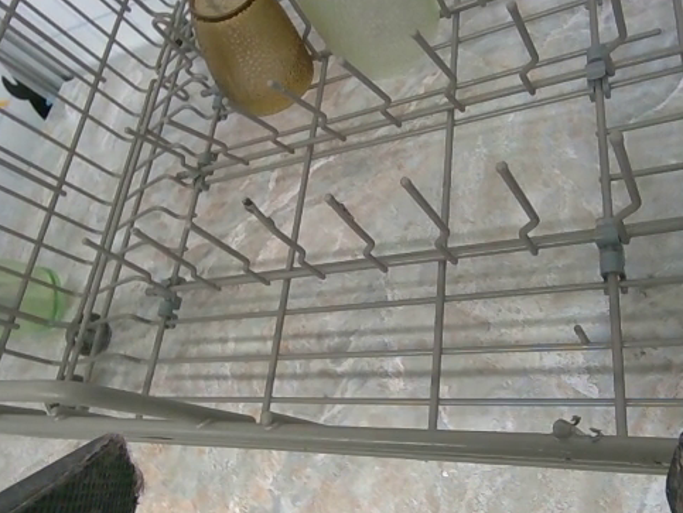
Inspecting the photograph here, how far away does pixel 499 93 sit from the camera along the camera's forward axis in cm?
37.3

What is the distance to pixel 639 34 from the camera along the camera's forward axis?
331 millimetres

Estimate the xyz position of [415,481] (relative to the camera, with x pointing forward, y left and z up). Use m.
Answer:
(0.297, -0.040, -0.122)

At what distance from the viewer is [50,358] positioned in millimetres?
526

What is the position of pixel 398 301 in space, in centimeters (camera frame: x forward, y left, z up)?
(34.8, -3.6, -2.9)

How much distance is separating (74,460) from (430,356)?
0.844 feet

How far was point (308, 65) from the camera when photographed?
16.35 inches

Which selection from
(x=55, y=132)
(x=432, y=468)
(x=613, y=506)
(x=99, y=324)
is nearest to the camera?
(x=613, y=506)

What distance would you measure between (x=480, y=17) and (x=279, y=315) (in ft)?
0.877

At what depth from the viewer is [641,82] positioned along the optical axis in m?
0.320

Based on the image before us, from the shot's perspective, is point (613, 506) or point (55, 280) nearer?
point (613, 506)

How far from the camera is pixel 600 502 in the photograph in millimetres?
245

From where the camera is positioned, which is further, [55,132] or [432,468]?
[55,132]

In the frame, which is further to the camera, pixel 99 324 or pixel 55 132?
pixel 55 132

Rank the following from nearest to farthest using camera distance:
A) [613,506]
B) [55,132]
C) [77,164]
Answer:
[613,506]
[77,164]
[55,132]

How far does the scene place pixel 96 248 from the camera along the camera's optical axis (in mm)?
518

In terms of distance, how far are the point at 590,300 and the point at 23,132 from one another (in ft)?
2.600

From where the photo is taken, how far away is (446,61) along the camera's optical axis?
413 mm

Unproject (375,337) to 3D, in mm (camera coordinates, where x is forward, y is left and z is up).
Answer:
(348, -22, -51)

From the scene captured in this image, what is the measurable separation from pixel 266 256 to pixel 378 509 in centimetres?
20.5

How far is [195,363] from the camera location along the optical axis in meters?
0.424

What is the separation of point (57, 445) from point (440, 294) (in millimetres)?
363

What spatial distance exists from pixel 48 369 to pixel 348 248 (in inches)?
12.46
